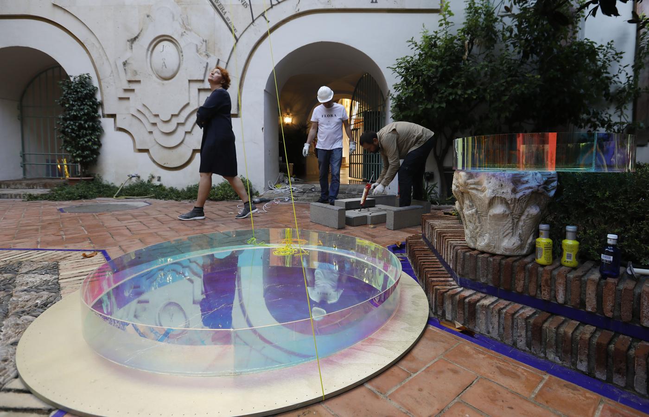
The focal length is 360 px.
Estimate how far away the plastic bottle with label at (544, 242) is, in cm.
154.9
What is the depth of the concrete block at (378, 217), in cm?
411.7
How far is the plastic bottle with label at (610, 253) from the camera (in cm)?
135.5
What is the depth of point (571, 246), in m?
1.500
